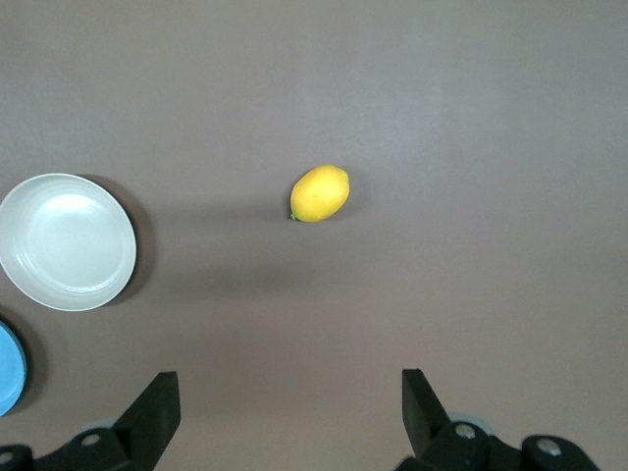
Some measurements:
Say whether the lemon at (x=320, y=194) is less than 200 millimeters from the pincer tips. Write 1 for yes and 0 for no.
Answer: 0
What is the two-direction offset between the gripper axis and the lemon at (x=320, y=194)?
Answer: right: 19 millimeters, then up: 76 millimeters
